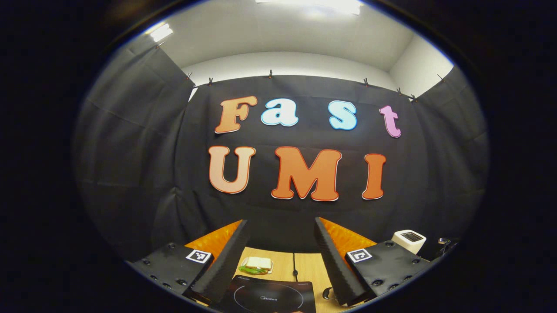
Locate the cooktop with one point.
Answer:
[267, 298]

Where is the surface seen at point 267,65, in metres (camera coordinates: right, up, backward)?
(-0.129, 1.432, -1.520)

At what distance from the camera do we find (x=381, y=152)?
0.623 meters

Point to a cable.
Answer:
(294, 270)

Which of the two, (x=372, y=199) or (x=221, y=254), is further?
(x=372, y=199)

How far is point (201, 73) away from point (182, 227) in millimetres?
2469

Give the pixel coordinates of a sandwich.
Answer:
[256,265]

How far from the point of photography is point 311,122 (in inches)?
28.70

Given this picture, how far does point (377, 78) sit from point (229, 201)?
2.338m

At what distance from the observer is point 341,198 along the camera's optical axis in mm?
637

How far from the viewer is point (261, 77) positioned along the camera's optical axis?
34.63 inches

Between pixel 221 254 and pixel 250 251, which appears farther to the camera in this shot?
pixel 250 251

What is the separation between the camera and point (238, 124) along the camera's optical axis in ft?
2.653

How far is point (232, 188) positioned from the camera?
29.60 inches

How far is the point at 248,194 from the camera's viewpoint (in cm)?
73.1

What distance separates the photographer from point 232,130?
0.808 m

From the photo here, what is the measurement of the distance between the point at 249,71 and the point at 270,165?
1.656 metres

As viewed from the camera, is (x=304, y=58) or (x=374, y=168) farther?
(x=304, y=58)

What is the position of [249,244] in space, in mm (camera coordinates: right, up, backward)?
(-168, -597, -682)

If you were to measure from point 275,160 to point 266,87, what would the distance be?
22.68 inches
